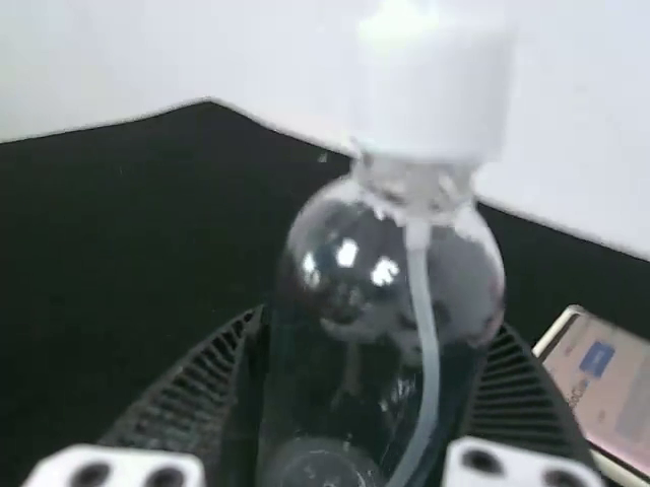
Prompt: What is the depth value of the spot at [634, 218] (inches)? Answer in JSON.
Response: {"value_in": 12.6}

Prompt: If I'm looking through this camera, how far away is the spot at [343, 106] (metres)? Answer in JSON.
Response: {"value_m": 0.443}

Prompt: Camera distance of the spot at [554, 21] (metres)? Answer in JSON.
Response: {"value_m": 0.317}

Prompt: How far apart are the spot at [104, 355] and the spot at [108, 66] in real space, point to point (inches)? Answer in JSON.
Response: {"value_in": 22.8}

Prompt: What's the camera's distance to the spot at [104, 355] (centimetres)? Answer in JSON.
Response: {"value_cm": 18.0}

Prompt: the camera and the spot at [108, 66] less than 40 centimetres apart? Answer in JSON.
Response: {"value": false}

